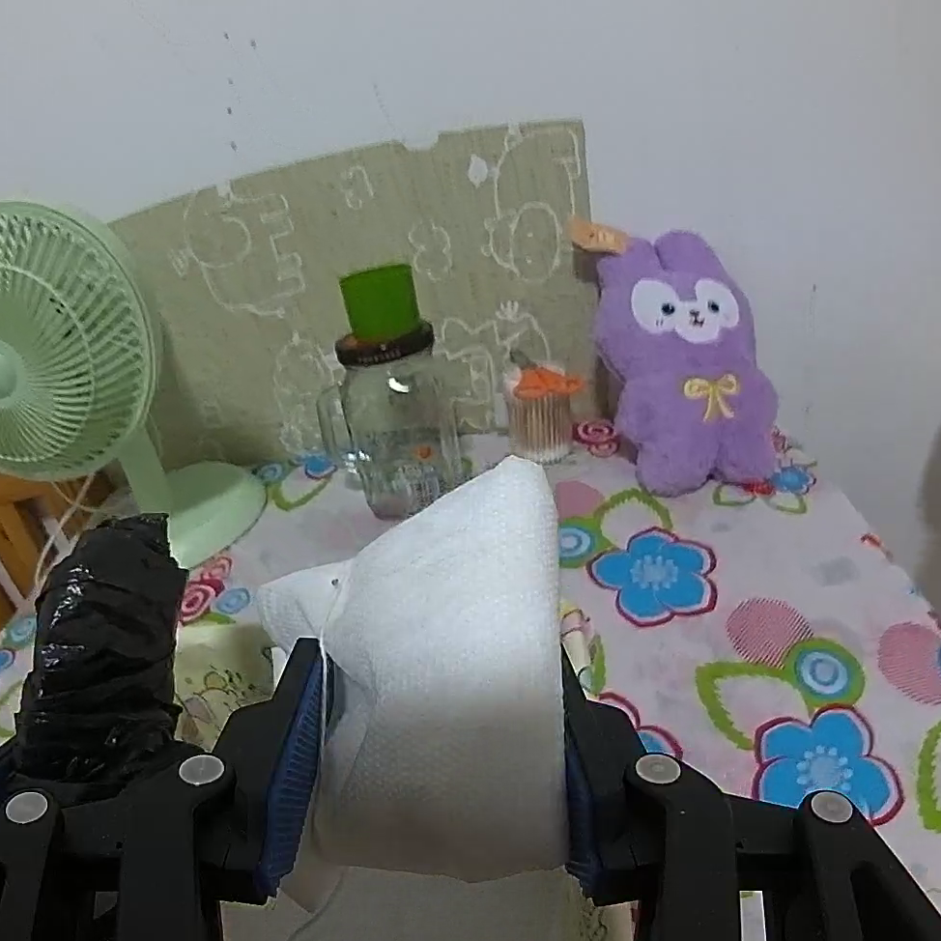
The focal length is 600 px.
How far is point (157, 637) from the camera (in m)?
0.145
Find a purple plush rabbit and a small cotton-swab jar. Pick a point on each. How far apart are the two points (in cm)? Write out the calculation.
Purple plush rabbit: pixel (670, 325), depth ≈ 41.0 cm
Small cotton-swab jar: pixel (541, 390), depth ≈ 43.4 cm
Difference across the image ≈ 11.2 cm
Depth difference = 43.4 − 41.0 = 2.4 cm
Distance = √(difference across the image² + depth difference²) = √(11.2² + 2.4²) = 11.5 cm
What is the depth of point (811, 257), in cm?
45.5
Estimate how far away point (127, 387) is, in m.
0.359
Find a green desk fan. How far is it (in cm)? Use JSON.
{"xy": [32, 333], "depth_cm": 30.4}
